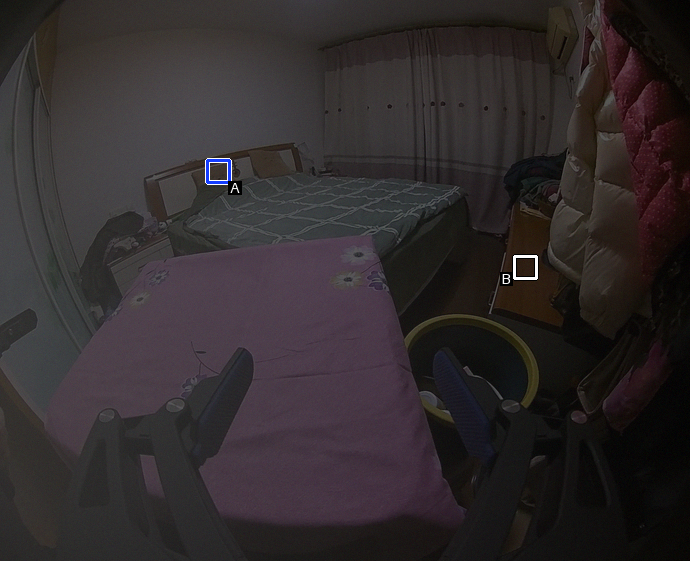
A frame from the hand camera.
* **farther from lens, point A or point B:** point A
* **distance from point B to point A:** 2.6 m
